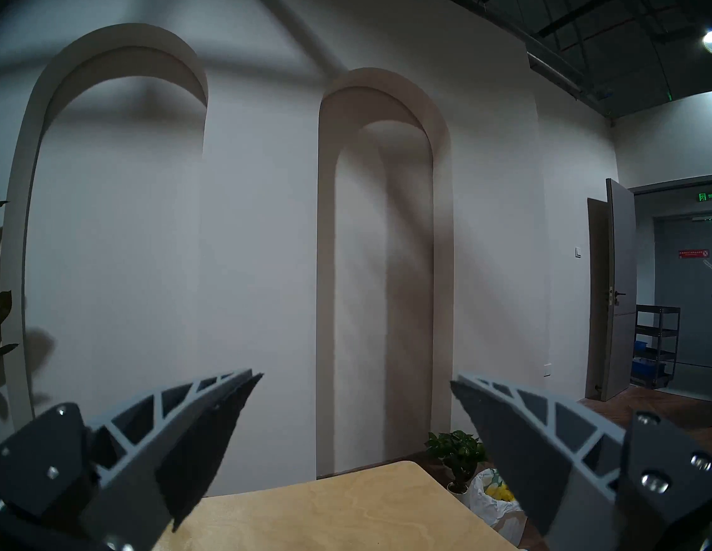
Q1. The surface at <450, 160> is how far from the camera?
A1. I'd estimate 1.76 meters.

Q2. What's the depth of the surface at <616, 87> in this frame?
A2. Maybe 3.64 meters.

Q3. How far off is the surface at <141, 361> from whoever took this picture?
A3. Its depth is about 1.24 meters.

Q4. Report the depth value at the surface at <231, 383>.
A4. Its depth is about 0.09 meters.

